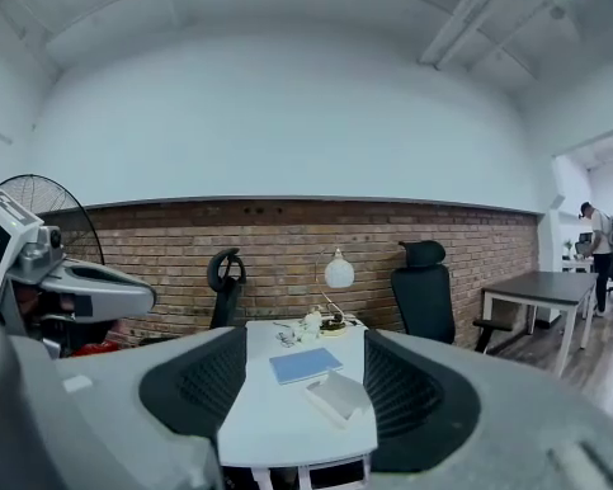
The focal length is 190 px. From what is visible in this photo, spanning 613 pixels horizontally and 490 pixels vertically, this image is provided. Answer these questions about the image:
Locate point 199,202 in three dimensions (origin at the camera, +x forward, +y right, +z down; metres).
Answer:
(1.044, -0.634, -0.251)

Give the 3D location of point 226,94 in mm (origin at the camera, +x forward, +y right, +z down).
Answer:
(941, -488, -917)

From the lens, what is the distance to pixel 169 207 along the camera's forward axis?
1.019 m

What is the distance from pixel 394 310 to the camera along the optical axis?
1.168 m

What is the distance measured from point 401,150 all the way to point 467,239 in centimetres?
90.1

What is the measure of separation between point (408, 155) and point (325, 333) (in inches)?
45.56

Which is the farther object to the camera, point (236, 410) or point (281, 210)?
point (281, 210)

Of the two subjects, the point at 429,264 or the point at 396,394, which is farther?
the point at 429,264

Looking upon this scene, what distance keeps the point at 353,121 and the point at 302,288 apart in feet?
3.495

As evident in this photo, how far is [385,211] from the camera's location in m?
1.185

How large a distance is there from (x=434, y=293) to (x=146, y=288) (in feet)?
4.191

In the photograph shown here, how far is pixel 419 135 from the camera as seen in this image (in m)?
1.116

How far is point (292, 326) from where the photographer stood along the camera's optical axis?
2.534ft

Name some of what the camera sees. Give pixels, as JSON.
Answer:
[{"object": "glasses case", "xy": [338, 396]}]

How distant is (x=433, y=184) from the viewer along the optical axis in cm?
110.6

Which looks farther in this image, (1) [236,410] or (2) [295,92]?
(2) [295,92]

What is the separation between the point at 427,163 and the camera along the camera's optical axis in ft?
3.641

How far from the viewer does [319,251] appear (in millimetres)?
1122
